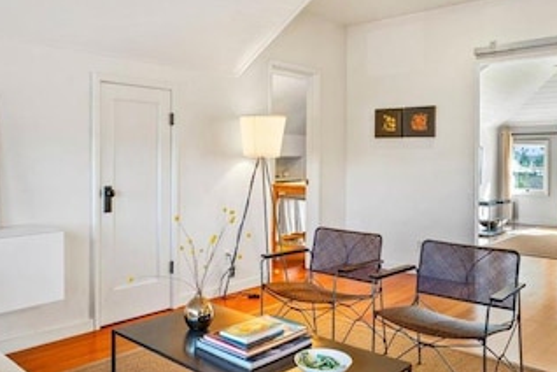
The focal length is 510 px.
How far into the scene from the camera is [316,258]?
3.68 metres

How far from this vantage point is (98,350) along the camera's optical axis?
10.6 ft

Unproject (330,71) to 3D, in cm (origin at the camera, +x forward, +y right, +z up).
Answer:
(567, 56, 129)

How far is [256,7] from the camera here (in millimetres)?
3889

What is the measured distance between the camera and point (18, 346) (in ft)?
10.4

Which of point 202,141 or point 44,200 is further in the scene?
point 202,141

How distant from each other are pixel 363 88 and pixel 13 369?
4700 mm

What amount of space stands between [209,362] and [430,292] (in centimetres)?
148

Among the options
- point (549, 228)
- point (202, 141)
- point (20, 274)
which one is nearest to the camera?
point (20, 274)

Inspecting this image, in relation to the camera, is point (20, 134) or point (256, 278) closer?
point (20, 134)

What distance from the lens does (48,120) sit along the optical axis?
3257 millimetres

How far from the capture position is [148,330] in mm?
2344

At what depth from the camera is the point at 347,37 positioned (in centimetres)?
587

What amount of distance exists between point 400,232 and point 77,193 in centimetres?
346

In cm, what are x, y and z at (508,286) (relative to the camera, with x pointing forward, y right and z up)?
(277, 118, -51)

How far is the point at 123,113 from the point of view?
3714mm

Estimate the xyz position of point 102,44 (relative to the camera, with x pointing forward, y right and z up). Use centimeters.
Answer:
(343, -124, 99)

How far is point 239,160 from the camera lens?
467 cm

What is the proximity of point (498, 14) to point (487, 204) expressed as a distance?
4725 mm

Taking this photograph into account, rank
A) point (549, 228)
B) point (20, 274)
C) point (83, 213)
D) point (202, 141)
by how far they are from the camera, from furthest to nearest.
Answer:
point (549, 228) → point (202, 141) → point (83, 213) → point (20, 274)

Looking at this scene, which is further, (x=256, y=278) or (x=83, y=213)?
(x=256, y=278)

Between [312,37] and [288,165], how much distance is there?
8.10ft

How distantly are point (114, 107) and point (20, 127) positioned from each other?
28.2 inches
